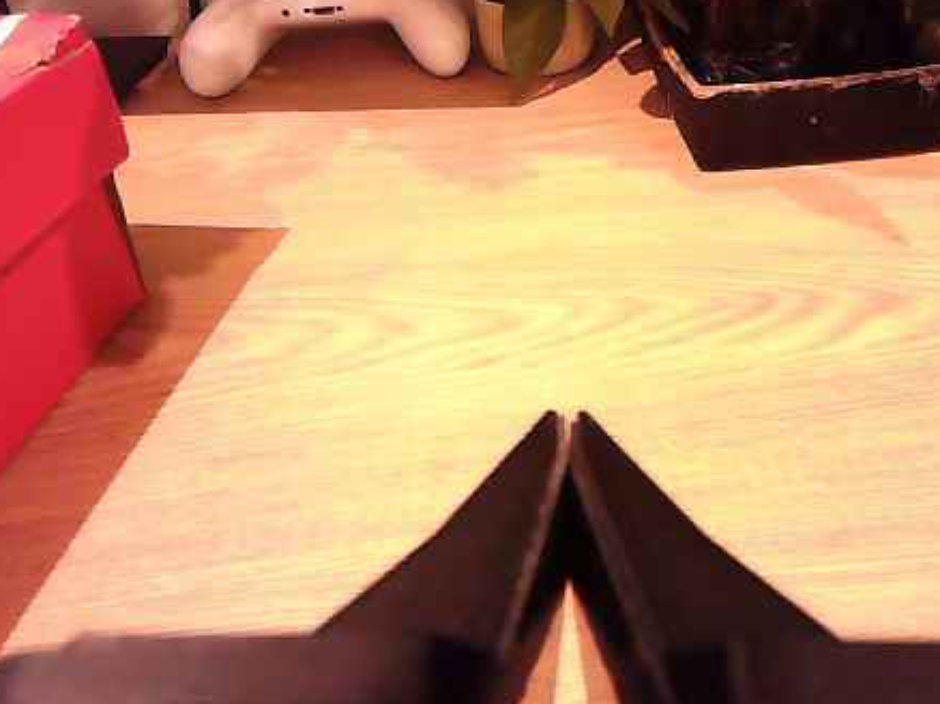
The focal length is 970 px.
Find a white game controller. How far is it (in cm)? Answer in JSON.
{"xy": [230, 35], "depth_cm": 54.0}
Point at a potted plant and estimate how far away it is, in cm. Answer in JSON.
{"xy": [792, 56], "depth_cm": 49.6}
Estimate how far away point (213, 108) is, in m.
0.533
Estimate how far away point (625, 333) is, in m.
0.351
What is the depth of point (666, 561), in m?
0.090
